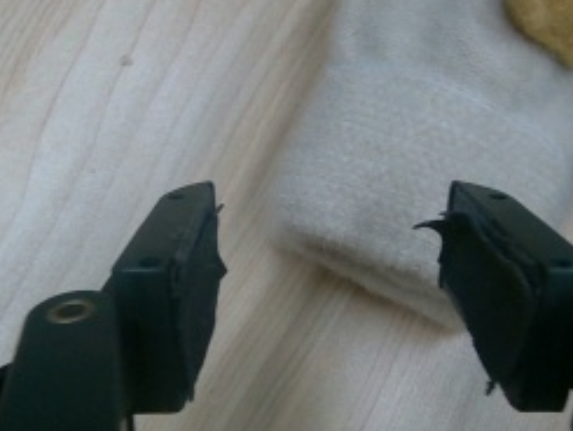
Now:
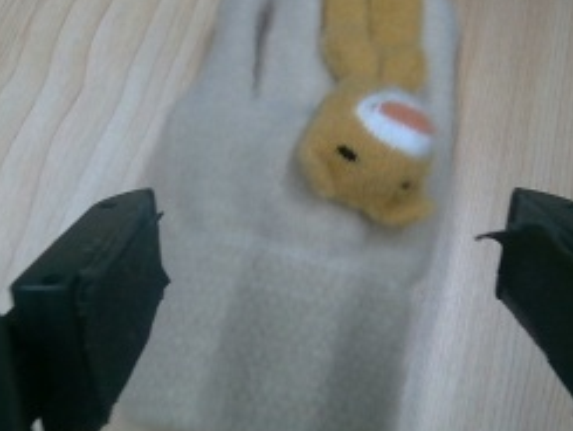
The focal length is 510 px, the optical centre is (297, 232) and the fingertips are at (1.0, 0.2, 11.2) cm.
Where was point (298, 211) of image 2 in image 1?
[488, 53]
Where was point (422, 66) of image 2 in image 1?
out of view
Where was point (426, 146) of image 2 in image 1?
out of view
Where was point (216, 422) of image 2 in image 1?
[371, 239]
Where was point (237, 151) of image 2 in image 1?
out of view
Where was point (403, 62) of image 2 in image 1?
out of view
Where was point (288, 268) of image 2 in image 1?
[466, 110]
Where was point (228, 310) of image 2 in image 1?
[400, 137]
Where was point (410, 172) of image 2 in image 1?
out of view
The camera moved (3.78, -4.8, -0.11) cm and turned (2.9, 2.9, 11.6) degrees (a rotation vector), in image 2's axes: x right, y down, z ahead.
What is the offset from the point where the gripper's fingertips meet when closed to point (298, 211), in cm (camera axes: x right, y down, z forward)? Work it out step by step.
Match in image 1: (488, 53)
Lens distortion: small
Without the rotation = (488, 53) rotated by (-2.9, -2.9, -11.6) degrees = (420, 53)
Disparity in y = 53 - 211 = -158 px
Pixels from centre = 53 - 232 = -179 px
Depth = (focal length × move down - pixels from centre × move ahead) / disparity = (510 × (-4.8) - (-179) × (-0.11)) / (-158) = (-2448 - 19.69) / (-158) = -2467.69 / (-158) = 15.6 cm
Right of the camera = (x - centre x) × depth / focal length = (298 - 297) × 15.6 / 510 = 0.0 cm
Down from the camera = (y - centre y) × depth / focal length = (211 - 232) × 15.6 / 510 = -0.6 cm
Offset = (right, down, depth) - fingertips = (0.0, -0.6, 15.6) - (1.0, 0.2, 11.2) = (-1.0, -0.8, 4.4) cm
If I closed now, would that point be between the fingertips? no
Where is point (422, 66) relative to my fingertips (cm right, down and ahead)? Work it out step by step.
Match in image 1: out of view, so can't triangulate
Depth ≈ 16.9 cm
Right of the camera = (x - centre x) × depth / focal length = (422 - 297) × 16.9 / 510 = 4.1 cm
Down from the camera = (y - centre y) × depth / focal length = (66 - 232) × 16.9 / 510 = -5.5 cm
Offset = (right, down, depth) - fingertips = (4.1, -5.5, 16.9) - (1.0, 0.2, 11.2) = (3.1, -5.7, 5.7) cm
If I closed now, would that point be between the fingertips? no
